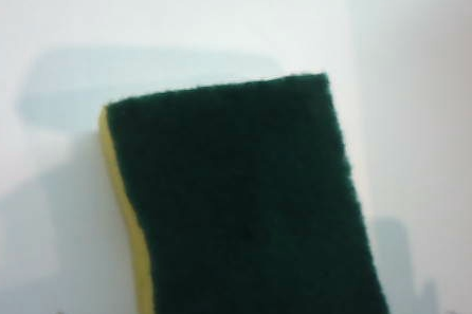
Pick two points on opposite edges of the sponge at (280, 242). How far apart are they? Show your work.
Actual size ≈ 6.8 cm
Endpoints: (135, 273), (363, 226)
Size in the image = sqrt((363 - 135)^2 + (273 - 226)^2) = 233 px
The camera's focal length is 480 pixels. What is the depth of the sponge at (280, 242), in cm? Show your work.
Distance = focal length * actual size / size in the image = 480 * 6.8 / 233 = 14.0 cm
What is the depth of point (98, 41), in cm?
15.3
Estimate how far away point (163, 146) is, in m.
0.128
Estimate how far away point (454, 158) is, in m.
0.212
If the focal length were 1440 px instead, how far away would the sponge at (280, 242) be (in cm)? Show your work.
Distance = focal length * actual size / size in the image = 1440 * 6.8 / 233 = 42.0 cm
